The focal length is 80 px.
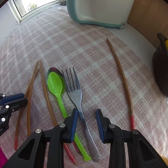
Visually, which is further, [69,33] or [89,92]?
[69,33]

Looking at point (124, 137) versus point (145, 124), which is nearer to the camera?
point (124, 137)

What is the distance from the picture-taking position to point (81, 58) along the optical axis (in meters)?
0.153

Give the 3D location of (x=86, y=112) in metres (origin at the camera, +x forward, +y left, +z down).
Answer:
(0.124, -0.004, 0.046)

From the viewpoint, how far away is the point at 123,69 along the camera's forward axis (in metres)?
0.144

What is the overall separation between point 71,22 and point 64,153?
34.3 centimetres

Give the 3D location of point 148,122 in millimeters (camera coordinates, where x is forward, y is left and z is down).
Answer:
(111, -135, 78)

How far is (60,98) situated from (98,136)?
0.297 ft

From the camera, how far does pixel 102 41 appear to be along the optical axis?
6.54 inches

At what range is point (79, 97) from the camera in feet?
0.427

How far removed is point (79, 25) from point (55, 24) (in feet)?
0.289

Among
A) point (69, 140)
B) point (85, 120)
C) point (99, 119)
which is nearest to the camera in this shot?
point (69, 140)

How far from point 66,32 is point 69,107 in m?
0.188

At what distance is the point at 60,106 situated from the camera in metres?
0.122

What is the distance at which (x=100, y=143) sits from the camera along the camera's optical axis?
0.107m

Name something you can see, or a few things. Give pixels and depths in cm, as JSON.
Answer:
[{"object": "metal fork", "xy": [78, 98], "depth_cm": 13.0}]

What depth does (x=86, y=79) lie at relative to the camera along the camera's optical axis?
14.0 centimetres

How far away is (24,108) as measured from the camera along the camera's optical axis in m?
0.126
